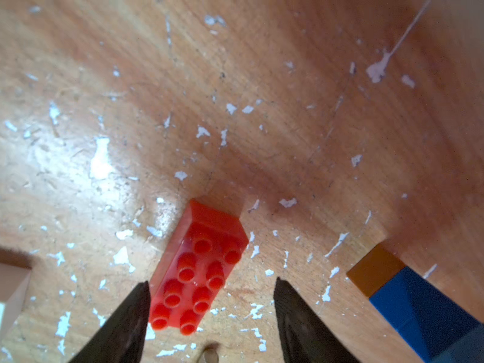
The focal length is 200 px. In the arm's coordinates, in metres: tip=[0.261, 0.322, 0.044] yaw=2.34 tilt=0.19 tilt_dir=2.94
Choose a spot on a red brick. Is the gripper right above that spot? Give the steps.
Red brick: pixel (204, 267)
Going straight down, the gripper lands at: (212, 283)
Error right in the picture ~ -0.004 m
Error up in the picture ~ 0.008 m
Picture right, in the arm's axes = (cos(yaw), sin(yaw)) = (cos(2.34), sin(2.34)) = (-0.696, 0.718)
Picture up, in the arm's axes = (-sin(yaw), cos(yaw)) = (-0.718, -0.696)
Move = error right * picture right + error up * picture up = -0.004 * (-0.696, 0.718) + 0.008 * (-0.718, -0.696) = (-0.003, -0.008) m
New position = tip + move = (0.261, 0.322) + (-0.003, -0.008) = (0.258, 0.314) m
Distance to move = sqrt((-0.003)**2 + (-0.008)**2) = 0.009 m
Lined up (within 0.02 m)? 0.009 < 0.02, so yes
